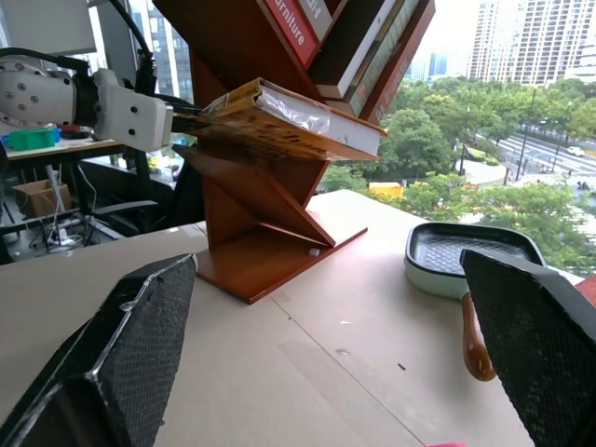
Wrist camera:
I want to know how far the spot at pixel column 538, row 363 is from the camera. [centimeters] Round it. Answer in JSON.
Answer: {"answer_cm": 7}
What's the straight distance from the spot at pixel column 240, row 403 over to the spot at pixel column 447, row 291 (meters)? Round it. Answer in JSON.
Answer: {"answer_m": 0.26}
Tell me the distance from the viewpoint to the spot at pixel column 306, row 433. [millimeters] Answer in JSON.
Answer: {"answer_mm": 275}
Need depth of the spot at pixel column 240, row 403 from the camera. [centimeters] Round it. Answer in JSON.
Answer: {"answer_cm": 30}
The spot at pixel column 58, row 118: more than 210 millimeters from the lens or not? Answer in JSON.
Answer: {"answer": true}
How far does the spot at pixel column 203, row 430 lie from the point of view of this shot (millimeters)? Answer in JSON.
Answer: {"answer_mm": 282}
